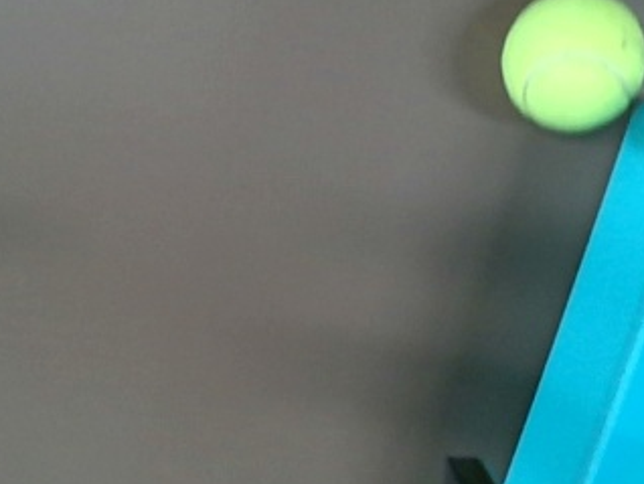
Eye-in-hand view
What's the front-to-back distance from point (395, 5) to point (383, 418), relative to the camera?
6.3 cm
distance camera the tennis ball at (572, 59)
35.9 cm
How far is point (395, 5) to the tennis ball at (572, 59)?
10.1 cm
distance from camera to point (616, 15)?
36.3 cm
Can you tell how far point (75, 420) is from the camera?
46.7 cm
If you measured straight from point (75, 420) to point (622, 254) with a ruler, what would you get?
32.0 cm
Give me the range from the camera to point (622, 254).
39.4 cm
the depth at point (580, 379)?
41.0 cm
